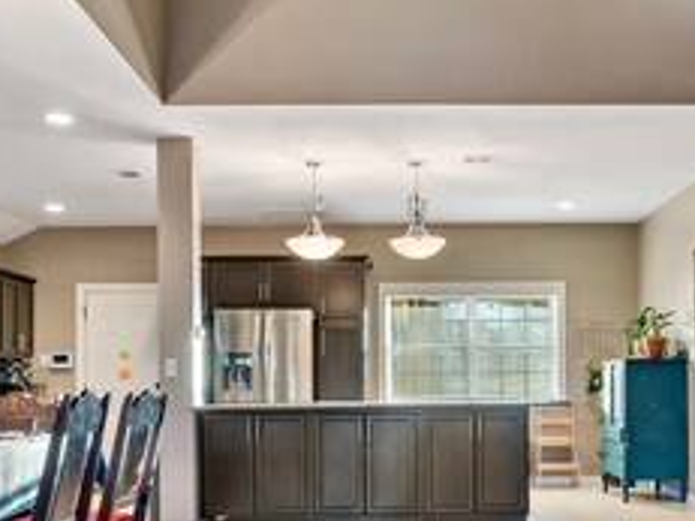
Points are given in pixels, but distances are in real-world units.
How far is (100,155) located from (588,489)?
15.9ft

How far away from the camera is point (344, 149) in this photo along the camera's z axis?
631 centimetres

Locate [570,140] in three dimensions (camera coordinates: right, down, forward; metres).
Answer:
(1.47, -0.76, 5.88)

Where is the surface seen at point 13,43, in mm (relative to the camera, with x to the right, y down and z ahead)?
(-1544, -981, 4647)

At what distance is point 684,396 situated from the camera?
278 inches

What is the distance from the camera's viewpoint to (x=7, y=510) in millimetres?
3299

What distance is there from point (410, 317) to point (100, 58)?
495 cm

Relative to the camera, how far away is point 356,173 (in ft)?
23.0

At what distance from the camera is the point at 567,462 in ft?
26.3

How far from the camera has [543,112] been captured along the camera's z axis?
536cm

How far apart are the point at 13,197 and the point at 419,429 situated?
4187 mm

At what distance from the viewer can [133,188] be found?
7.63 meters

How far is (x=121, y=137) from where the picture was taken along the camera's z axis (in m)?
6.18

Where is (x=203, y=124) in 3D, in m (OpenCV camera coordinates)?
(-0.84, -0.78, 5.75)

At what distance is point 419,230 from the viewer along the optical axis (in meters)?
7.07

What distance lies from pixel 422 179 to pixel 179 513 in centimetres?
314

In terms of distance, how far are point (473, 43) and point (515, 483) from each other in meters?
2.74
